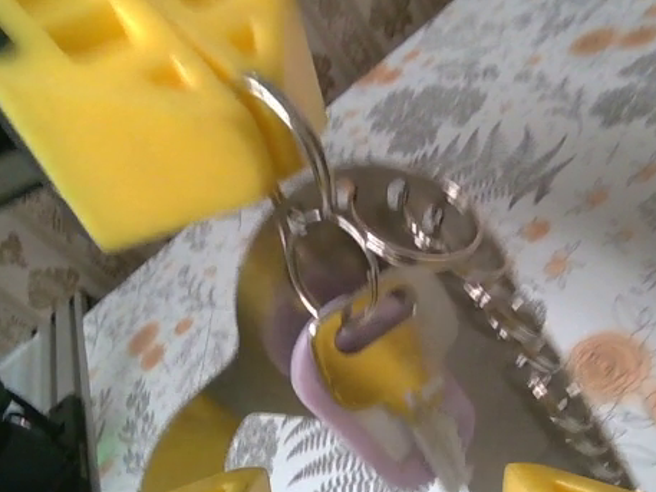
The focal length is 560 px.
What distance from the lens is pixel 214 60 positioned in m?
0.081

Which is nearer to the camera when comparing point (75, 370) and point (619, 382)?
point (619, 382)

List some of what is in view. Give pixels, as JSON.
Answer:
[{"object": "keyring", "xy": [302, 171]}]

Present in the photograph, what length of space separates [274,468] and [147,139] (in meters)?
0.309

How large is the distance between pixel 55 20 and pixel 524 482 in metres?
0.095

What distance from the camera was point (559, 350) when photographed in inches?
11.47

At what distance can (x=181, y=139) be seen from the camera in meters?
0.080

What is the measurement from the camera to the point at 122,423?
47.9cm

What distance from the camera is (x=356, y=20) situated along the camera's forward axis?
75.5 centimetres

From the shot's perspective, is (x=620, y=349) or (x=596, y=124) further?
(x=596, y=124)

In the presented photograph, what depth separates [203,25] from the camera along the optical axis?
8.5 centimetres

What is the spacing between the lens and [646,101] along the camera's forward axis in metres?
0.387

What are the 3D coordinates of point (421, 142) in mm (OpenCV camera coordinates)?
(87, -95, 520)

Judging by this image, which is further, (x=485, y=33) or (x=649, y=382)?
(x=485, y=33)

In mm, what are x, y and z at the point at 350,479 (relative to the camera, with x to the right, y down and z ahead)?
(13, 133, 311)

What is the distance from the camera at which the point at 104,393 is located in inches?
20.91

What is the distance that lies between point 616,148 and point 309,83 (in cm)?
34.1
